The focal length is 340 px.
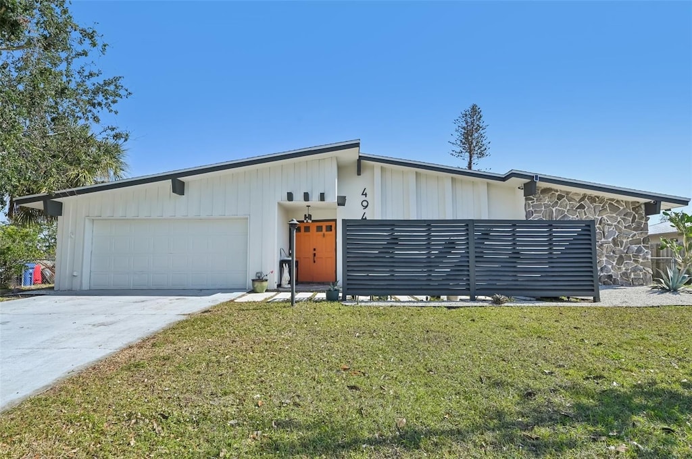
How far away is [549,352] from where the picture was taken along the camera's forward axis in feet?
12.2

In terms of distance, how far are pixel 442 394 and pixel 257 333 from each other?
2.72 metres

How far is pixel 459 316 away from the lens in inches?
220

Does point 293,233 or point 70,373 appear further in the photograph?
point 293,233

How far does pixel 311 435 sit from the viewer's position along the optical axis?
2.17 metres

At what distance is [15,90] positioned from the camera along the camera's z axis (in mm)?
8836

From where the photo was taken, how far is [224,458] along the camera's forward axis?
195cm

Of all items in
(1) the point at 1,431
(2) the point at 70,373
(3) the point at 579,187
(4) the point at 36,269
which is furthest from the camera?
(4) the point at 36,269

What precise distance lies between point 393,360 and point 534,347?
1.74 metres

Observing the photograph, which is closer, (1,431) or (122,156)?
(1,431)

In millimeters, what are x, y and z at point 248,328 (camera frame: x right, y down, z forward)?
(-1413, 1432, 4875)

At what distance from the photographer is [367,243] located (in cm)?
739

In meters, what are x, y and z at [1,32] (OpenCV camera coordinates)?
(-9.17, -5.24, 8.96)

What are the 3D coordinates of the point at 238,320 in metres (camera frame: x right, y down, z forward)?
(-1.71, 1.46, 5.39)

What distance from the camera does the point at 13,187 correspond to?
29.2ft

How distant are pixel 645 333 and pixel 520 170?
5.84 m

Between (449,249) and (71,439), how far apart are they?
21.7 ft

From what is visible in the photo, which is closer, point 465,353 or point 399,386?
point 399,386

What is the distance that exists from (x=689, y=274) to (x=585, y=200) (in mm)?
3566

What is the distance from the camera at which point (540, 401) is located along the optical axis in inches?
103

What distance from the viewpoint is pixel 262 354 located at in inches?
146

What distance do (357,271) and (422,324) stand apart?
2527mm

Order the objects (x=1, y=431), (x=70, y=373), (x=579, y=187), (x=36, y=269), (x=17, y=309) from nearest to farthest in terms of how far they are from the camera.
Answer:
(x=1, y=431), (x=70, y=373), (x=17, y=309), (x=579, y=187), (x=36, y=269)
